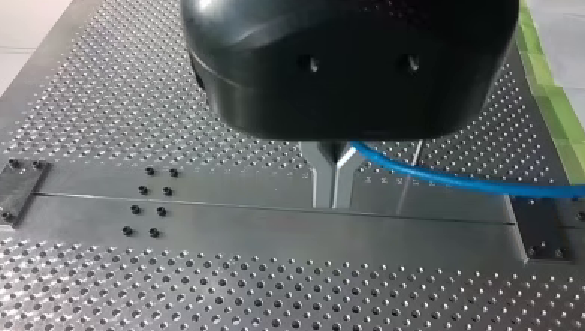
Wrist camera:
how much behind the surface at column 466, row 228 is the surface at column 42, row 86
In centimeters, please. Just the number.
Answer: 16.3
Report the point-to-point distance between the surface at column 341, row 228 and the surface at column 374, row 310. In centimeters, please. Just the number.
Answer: 10.1
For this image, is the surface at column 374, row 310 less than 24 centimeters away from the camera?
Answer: No.
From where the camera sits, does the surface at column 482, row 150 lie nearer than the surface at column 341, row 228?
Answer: No.
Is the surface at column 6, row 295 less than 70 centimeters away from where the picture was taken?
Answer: Yes.
